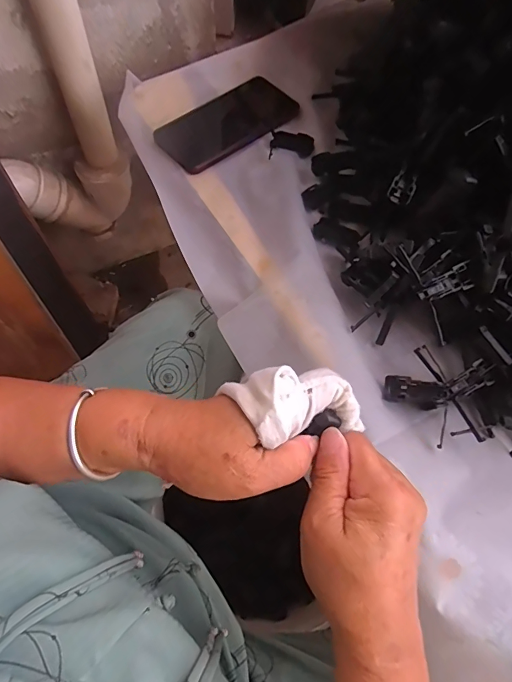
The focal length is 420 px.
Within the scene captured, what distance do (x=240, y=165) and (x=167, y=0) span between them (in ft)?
0.896

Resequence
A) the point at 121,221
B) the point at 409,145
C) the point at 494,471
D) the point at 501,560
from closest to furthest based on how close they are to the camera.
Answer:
the point at 501,560, the point at 494,471, the point at 409,145, the point at 121,221

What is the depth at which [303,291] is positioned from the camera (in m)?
0.371

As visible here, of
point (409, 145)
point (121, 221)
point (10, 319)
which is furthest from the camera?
point (121, 221)

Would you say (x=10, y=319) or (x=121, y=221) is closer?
(x=10, y=319)

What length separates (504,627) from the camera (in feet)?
0.899

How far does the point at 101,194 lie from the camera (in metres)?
0.658

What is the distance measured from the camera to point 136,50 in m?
0.574

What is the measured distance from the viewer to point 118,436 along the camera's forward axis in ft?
0.788

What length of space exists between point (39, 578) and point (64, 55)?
550 mm

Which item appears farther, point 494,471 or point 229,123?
point 229,123

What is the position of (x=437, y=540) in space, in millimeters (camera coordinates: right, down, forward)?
(127, 139, 294)

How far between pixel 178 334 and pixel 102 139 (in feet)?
1.224

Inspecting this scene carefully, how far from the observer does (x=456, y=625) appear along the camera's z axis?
27.5cm

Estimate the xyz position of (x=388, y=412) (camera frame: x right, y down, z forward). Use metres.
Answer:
(0.108, 0.058, 0.341)

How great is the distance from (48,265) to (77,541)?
1.877 feet

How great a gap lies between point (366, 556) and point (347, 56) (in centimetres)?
56.5

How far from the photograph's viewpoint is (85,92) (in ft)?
1.771

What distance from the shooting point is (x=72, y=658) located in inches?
7.42

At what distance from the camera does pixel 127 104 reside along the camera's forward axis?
504 millimetres

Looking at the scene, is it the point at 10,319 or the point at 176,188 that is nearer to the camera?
the point at 176,188

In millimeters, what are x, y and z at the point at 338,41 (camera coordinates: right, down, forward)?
(106, -385, 541)

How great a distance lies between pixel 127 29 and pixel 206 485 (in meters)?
0.594
